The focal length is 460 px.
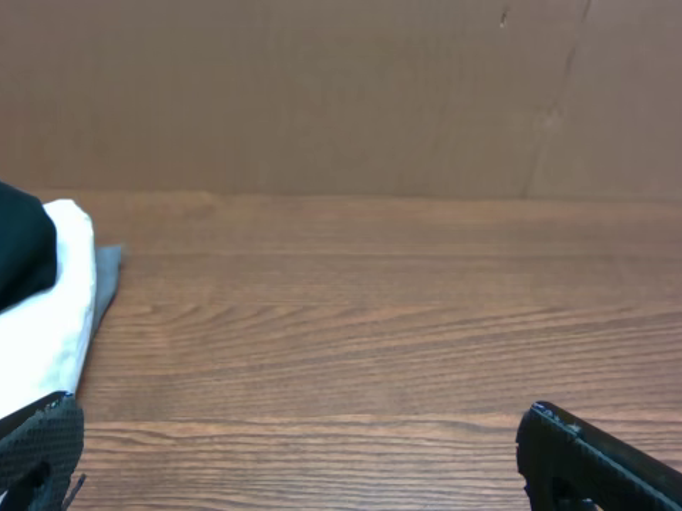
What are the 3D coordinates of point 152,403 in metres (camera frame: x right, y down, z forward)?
(-0.125, 0.099, 0.296)

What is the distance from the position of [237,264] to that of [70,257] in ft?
0.52

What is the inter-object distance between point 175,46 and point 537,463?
53.9 cm

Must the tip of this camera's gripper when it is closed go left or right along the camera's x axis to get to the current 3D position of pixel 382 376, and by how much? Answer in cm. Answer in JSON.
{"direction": "right", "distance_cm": 3.8}

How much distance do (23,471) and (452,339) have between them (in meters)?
0.35

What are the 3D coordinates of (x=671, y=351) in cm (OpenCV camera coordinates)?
(27.2, 7.9, 40.1)

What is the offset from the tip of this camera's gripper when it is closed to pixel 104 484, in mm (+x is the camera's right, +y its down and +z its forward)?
(-123, 94, 150)

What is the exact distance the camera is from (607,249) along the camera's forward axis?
55.3cm

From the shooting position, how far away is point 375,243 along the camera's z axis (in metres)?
0.52

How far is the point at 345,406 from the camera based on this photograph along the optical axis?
0.31 metres

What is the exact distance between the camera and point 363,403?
1.039 feet

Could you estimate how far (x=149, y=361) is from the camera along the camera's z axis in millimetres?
328

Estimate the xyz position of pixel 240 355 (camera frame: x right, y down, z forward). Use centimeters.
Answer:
(-7.6, 7.5, 34.3)

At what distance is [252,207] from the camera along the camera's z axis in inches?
22.24

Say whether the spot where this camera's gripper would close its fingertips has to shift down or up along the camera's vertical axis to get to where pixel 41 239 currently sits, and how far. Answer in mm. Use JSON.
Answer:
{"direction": "up", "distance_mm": 45}

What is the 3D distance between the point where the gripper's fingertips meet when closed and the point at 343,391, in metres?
0.24

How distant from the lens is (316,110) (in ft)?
1.84

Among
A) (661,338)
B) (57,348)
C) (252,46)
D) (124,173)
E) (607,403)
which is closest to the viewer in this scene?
(57,348)

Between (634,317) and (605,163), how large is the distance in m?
0.30

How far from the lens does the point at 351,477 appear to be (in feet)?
0.88

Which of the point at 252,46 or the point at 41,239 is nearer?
the point at 41,239

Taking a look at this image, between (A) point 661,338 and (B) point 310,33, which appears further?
(B) point 310,33

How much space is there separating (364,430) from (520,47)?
48.1 cm

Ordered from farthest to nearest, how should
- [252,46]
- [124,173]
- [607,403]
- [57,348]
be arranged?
[124,173] → [252,46] → [607,403] → [57,348]

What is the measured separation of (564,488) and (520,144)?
60.3 centimetres

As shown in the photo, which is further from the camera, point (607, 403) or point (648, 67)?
point (648, 67)

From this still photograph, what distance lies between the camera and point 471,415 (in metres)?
0.32
